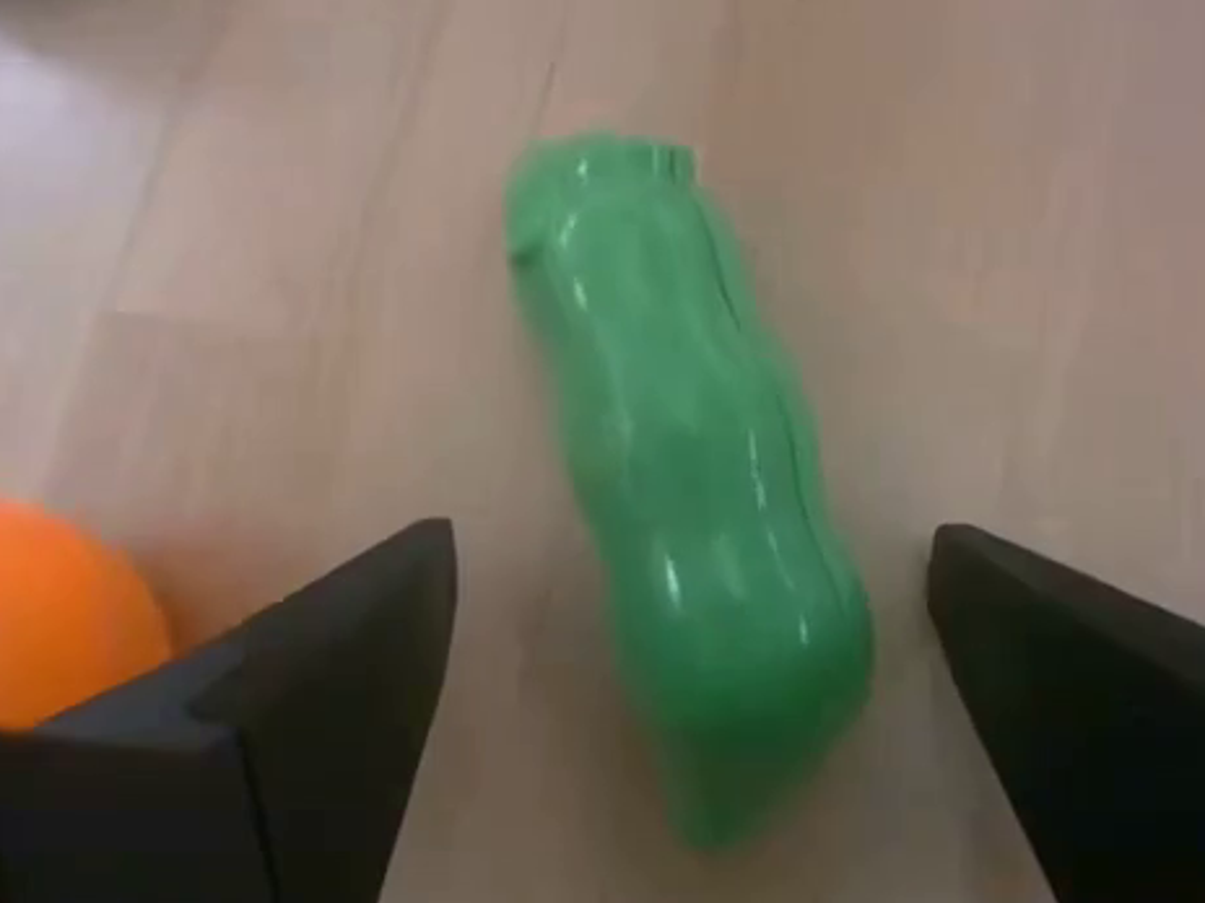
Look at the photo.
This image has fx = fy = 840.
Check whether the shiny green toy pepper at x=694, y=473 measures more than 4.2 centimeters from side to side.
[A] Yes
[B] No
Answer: B
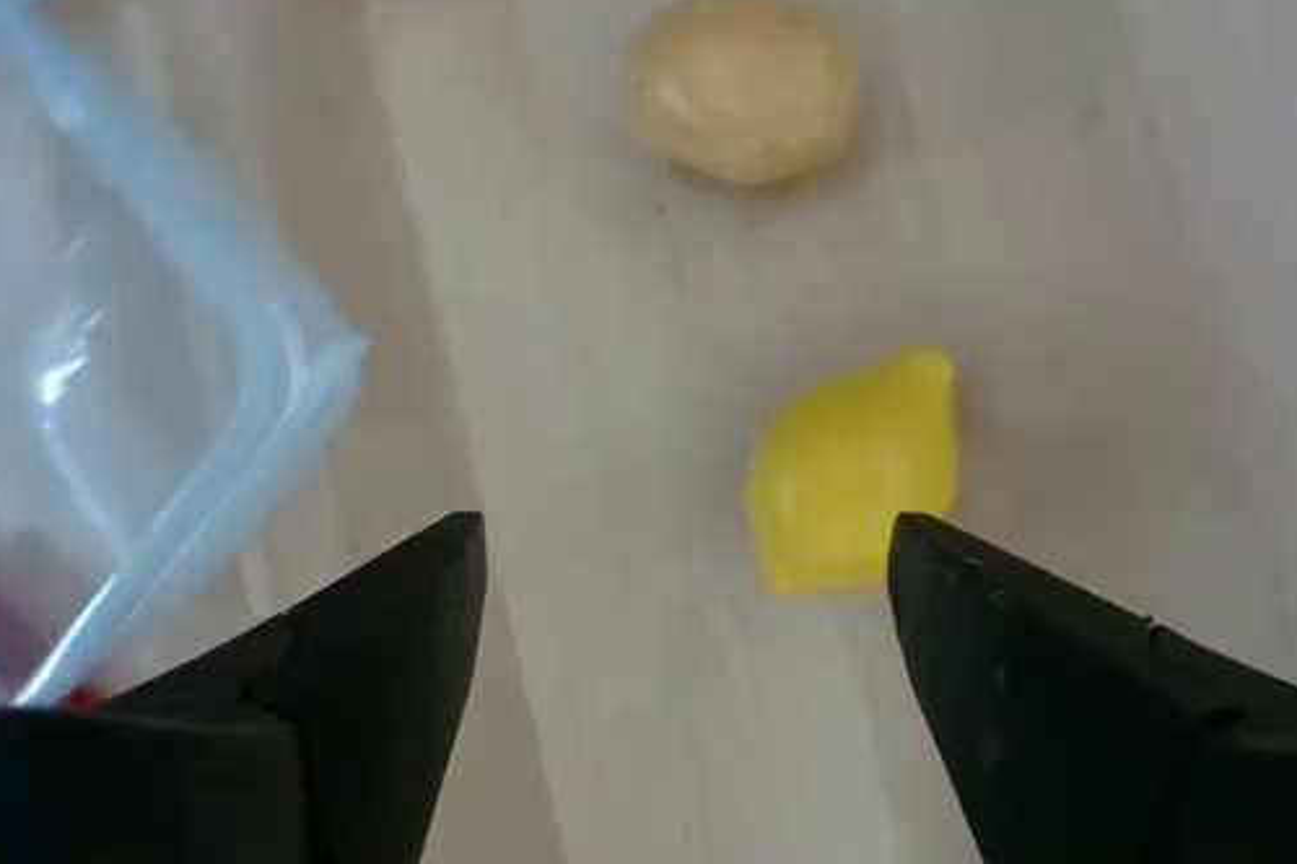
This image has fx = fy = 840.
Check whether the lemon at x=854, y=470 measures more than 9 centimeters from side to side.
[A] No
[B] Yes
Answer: A
